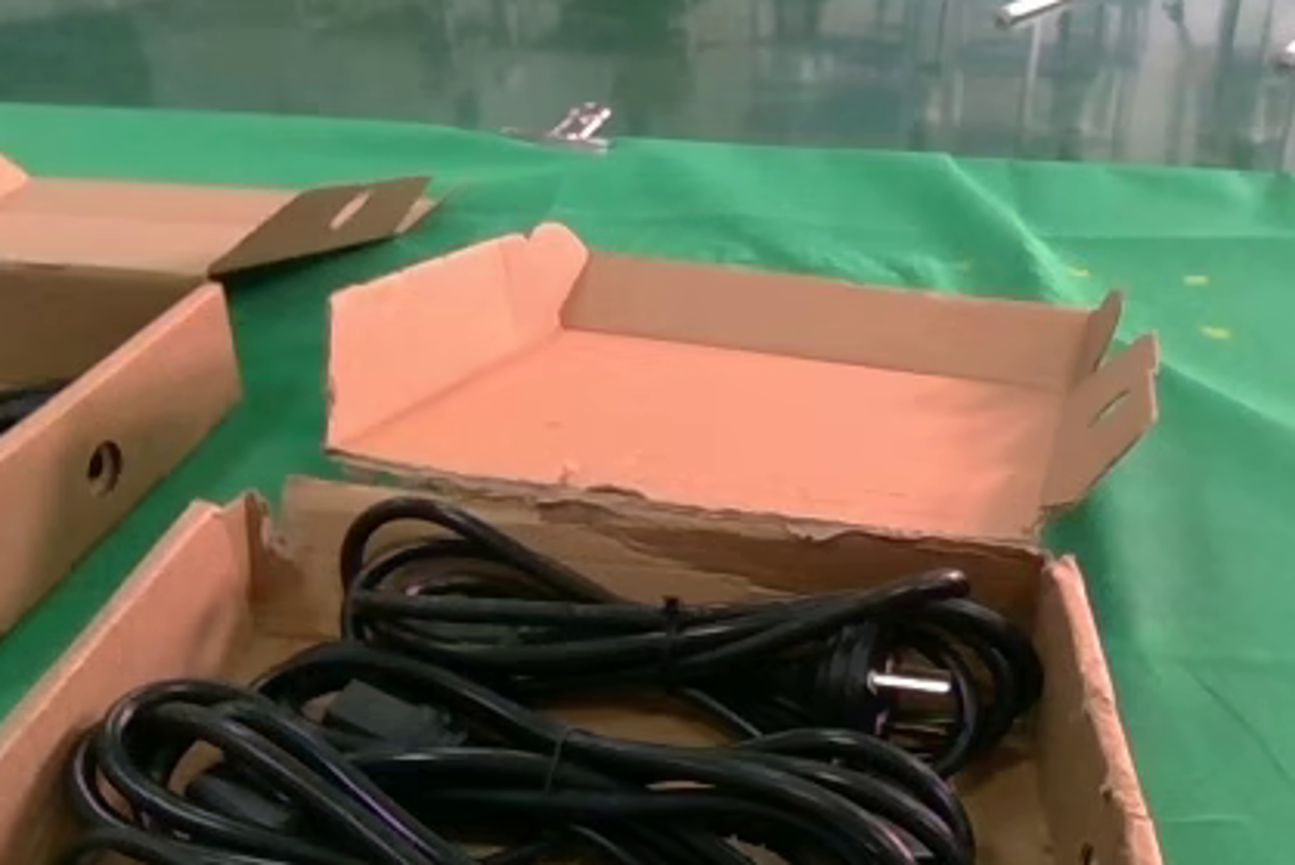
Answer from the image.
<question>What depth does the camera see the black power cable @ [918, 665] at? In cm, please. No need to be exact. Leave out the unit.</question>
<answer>32</answer>
